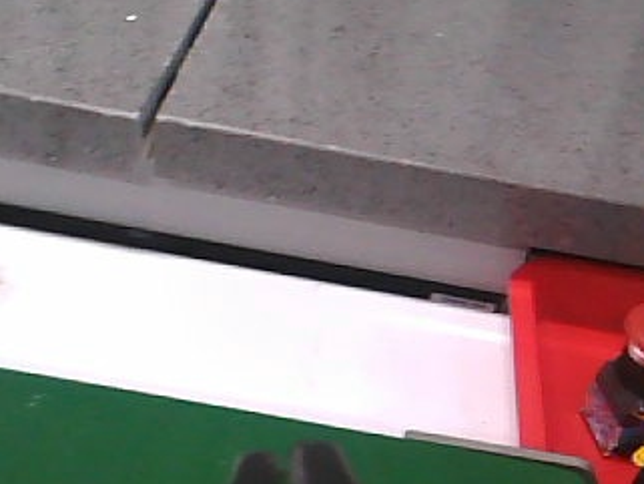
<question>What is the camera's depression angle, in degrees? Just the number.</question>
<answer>36</answer>
